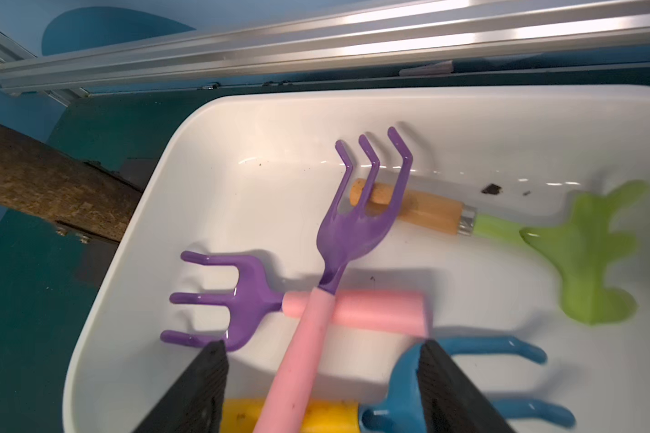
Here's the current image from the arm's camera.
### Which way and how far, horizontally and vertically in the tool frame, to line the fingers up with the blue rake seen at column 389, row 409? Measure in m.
right 0.046m / down 0.103m

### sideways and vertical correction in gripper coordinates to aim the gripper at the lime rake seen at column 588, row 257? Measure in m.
right 0.165m / down 0.025m

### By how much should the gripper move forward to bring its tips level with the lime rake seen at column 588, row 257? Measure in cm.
8.9cm

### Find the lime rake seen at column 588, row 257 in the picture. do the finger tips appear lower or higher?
lower

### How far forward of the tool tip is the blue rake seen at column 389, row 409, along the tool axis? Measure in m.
0.050m

